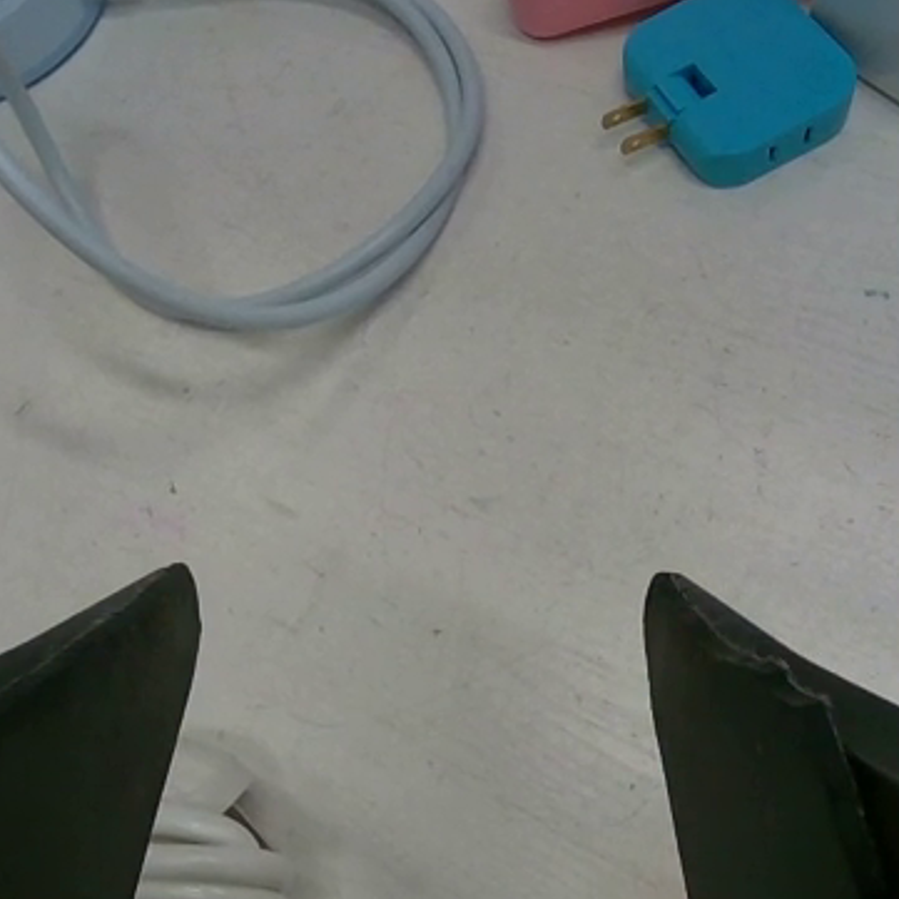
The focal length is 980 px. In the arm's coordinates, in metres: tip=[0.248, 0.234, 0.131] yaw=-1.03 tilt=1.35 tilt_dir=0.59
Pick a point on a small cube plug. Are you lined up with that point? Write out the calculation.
Small cube plug: pixel (738, 80)
Where the gripper would land if lowered straight down: (525, 745)
Error right in the image ≈ 0.075 m
Error up in the image ≈ 0.195 m
Image right, in the arm's axes = (cos(yaw), sin(yaw)) = (cos(-1.03), sin(-1.03)) = (0.515, -0.857)
Image up, in the arm's axes = (-sin(yaw), cos(yaw)) = (0.857, 0.515)
Move = error right × image right + error up × image up = 0.075 × (0.515, -0.857) + 0.195 × (0.857, 0.515) = (0.206, 0.036) m
Target = tip + move = (0.248, 0.234) + (0.206, 0.036) = (0.454, 0.270) m
Distance to move = √(0.206² + 0.036²) = 0.209 m
Lined up (within 0.02 m)? 0.209 ≥ 0.02, so no
